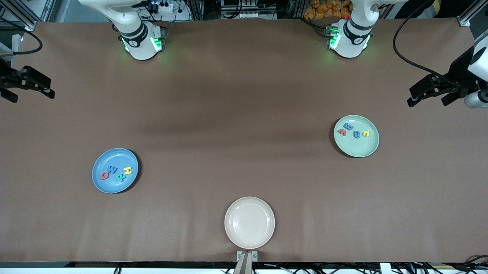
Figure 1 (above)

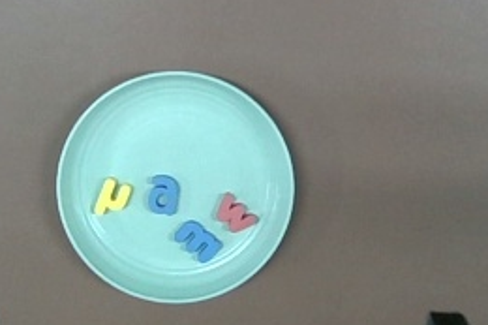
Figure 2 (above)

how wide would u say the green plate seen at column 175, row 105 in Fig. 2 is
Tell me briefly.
The green plate seen at column 175, row 105 in Fig. 2 is approximately 0.203m in width.

